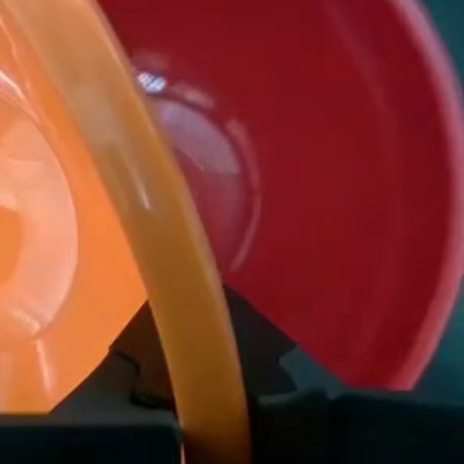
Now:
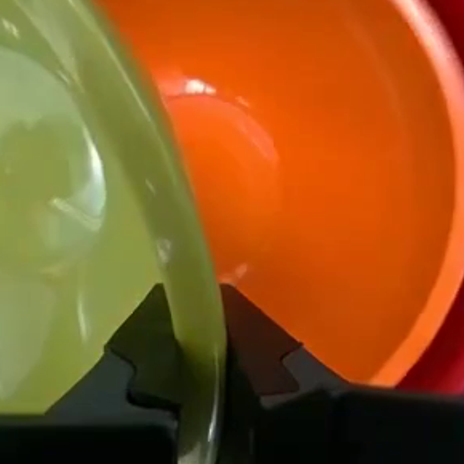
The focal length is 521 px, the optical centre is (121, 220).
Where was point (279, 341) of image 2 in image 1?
on the gripper
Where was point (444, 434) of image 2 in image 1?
on the gripper
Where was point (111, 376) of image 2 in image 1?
on the gripper
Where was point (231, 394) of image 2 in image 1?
on the gripper
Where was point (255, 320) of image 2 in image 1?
on the gripper
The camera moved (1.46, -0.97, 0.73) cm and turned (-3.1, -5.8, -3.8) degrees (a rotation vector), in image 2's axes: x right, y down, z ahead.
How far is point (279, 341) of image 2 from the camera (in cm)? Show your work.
Same point in image 1: it moves with the camera, so can't triangulate
Depth ≈ 7.6 cm
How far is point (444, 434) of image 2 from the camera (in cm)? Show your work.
Same point in image 1: it moves with the camera, so can't triangulate
Depth ≈ 3.4 cm
